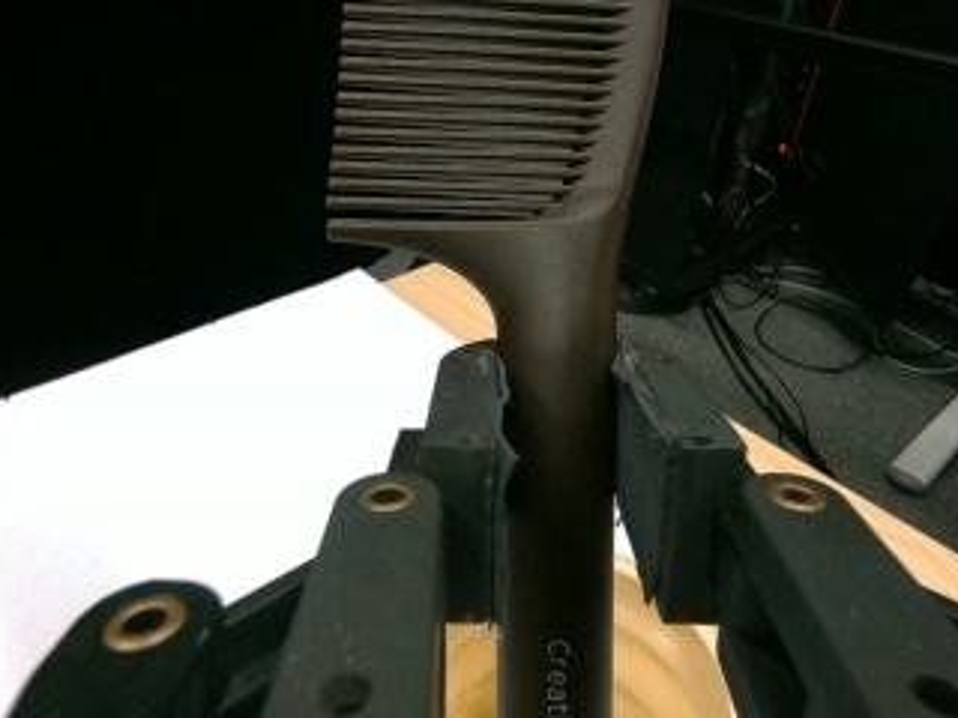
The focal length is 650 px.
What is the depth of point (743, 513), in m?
0.069
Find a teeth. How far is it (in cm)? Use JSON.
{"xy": [474, 79], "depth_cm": 9.1}
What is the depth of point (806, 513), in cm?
6.6
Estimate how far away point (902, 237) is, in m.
1.421
